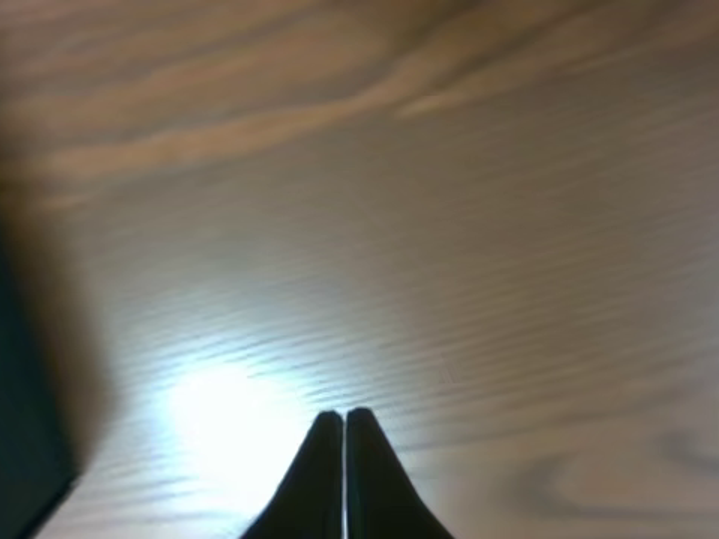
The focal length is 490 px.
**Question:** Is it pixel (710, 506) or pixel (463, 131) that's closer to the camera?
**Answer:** pixel (463, 131)

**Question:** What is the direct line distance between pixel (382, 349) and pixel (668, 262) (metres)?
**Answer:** approx. 0.139 m

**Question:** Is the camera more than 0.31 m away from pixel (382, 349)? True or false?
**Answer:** false

